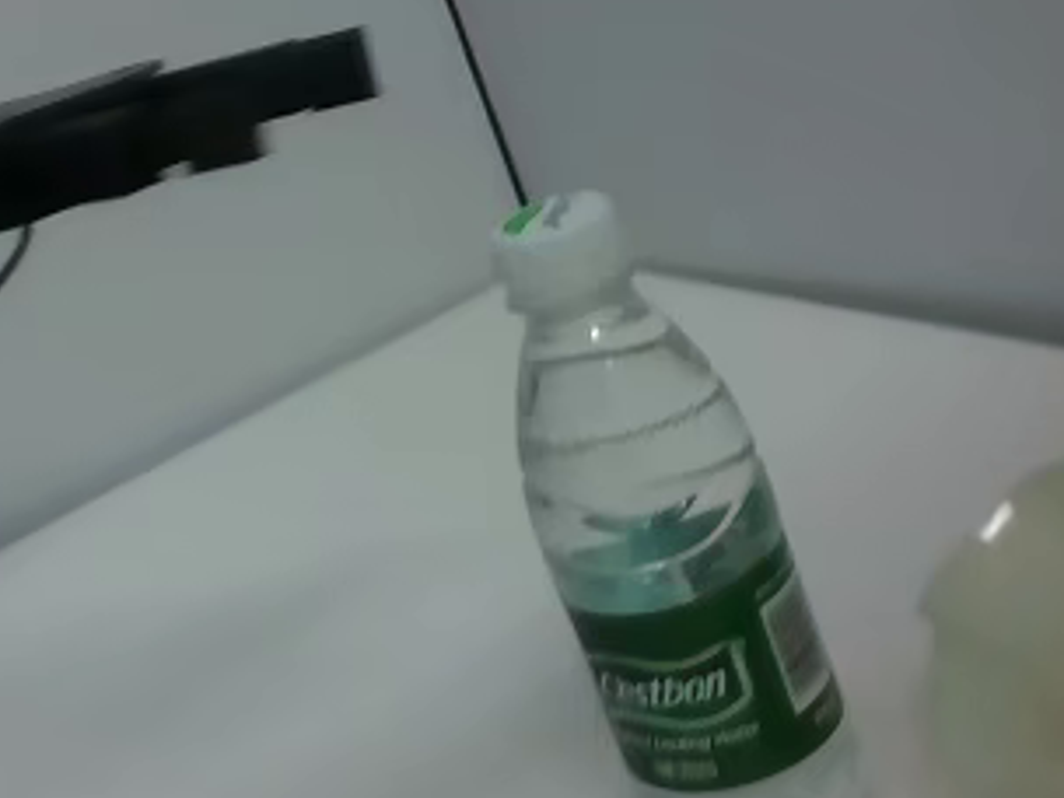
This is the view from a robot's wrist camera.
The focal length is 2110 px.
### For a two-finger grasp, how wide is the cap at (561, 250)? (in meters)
~0.031 meters

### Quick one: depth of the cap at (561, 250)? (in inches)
~19.5 inches

